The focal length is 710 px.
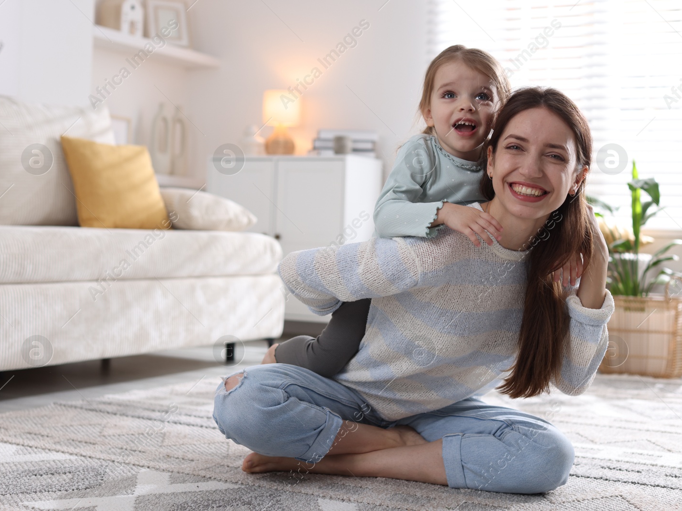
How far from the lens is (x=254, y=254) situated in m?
2.60

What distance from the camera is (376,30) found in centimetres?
377

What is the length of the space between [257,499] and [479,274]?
499 millimetres

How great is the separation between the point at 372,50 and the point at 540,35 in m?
0.86

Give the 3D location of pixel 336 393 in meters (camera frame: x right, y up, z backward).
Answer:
(-0.01, -0.24, -1.25)

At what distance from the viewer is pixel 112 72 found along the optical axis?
384 centimetres

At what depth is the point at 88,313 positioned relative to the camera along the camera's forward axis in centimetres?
201

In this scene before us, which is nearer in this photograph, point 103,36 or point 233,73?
point 103,36

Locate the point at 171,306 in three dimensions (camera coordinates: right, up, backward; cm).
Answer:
(-55, -17, -228)

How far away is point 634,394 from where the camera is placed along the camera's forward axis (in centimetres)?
238

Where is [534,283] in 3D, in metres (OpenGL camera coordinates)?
(0.31, -0.04, -1.13)

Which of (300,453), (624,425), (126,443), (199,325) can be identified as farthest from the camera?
(199,325)

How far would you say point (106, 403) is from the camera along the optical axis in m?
1.84

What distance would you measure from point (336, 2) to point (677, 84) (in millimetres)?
1769

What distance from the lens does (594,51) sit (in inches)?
132

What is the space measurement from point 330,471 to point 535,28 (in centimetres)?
282

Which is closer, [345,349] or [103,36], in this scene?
[345,349]

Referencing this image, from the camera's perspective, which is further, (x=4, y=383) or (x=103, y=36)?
(x=103, y=36)

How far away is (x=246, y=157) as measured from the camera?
3539 mm

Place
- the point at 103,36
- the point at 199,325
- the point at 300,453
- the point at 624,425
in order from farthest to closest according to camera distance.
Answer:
the point at 103,36 > the point at 199,325 > the point at 624,425 > the point at 300,453

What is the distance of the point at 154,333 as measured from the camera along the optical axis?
7.29 ft

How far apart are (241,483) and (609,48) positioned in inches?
115

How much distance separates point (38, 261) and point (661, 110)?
2742 mm
